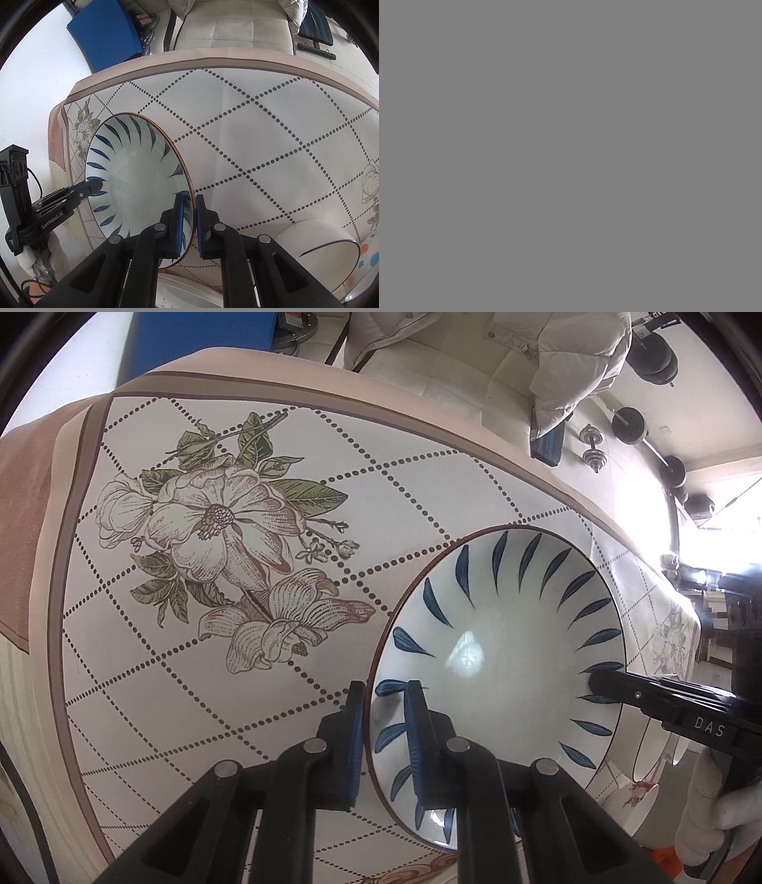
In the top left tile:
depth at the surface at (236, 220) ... 13.3 centimeters
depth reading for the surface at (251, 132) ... 11.4 centimeters
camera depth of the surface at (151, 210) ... 16.2 centimeters
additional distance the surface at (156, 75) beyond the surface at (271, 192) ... 2.9 centimeters
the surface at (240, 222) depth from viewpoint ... 13.1 centimeters
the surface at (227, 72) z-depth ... 11.1 centimeters
